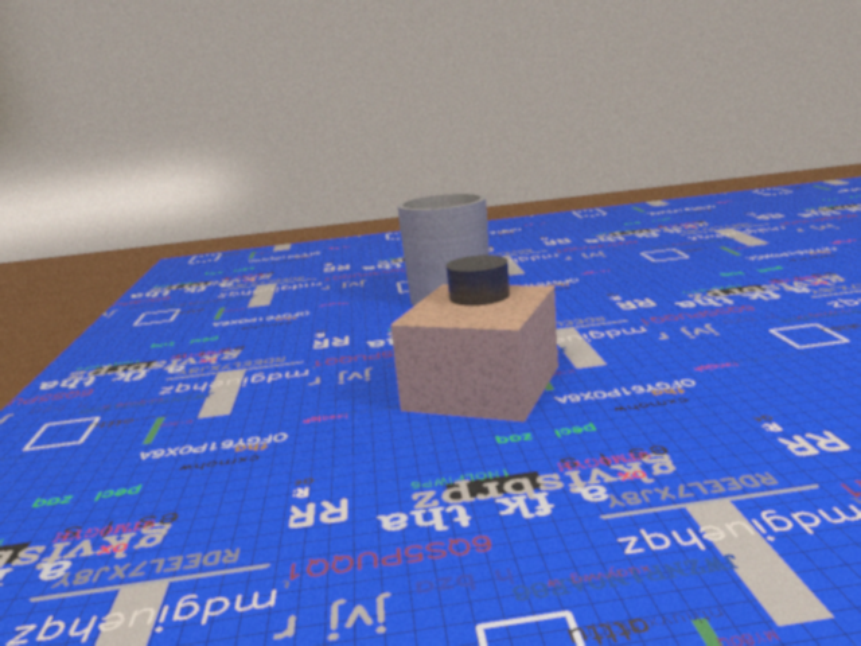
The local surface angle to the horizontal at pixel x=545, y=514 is 0°.
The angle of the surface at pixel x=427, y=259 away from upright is 2°.
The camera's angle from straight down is 72°.
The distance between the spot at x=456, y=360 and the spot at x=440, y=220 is 16.2 cm.
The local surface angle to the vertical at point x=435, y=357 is 0°.
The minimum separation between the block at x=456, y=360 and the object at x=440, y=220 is 8.9 cm.
